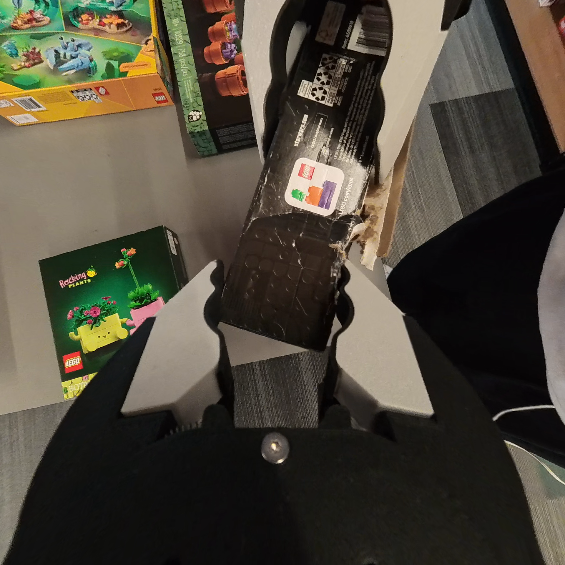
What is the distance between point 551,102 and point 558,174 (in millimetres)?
1403

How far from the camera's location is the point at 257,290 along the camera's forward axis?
12.5cm

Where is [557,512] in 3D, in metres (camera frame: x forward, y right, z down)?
(0.969, 1.123, 0.940)

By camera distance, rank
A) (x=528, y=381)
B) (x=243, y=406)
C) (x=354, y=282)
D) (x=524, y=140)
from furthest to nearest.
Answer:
(x=524, y=140)
(x=243, y=406)
(x=528, y=381)
(x=354, y=282)

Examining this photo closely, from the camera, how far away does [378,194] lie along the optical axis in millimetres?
145

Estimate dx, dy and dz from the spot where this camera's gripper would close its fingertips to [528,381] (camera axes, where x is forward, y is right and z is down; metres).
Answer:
(0.083, 0.246, 0.113)

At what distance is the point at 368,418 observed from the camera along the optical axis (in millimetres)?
65

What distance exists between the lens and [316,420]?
1015 millimetres

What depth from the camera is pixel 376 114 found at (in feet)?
0.456

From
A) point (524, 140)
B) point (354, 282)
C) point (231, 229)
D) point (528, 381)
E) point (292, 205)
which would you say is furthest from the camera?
point (524, 140)

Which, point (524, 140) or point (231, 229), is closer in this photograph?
point (231, 229)

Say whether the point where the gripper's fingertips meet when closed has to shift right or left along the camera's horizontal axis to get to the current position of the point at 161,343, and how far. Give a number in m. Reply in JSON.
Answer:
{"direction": "left", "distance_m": 0.040}

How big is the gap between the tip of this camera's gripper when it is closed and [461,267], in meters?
0.319

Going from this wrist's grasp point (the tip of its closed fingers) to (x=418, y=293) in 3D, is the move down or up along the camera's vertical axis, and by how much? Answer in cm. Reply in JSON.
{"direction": "down", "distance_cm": 3.4}

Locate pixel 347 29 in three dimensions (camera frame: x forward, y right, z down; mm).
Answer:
(144, 40, -154)

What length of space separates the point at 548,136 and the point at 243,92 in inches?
60.51

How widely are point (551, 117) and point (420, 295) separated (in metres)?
1.397

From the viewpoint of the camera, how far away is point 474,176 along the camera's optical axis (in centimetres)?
114.0

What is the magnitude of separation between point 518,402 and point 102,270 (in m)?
0.539

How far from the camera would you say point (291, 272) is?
126 millimetres

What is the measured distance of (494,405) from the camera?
0.274 metres

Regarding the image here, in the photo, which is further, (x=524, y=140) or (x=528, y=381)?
(x=524, y=140)

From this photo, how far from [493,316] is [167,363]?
0.341 meters

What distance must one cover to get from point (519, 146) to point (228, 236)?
61.88 inches

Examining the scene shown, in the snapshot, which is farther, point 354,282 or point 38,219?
point 38,219

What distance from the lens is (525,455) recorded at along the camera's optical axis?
0.991 metres

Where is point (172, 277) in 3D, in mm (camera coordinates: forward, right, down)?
(346, -161, -8)
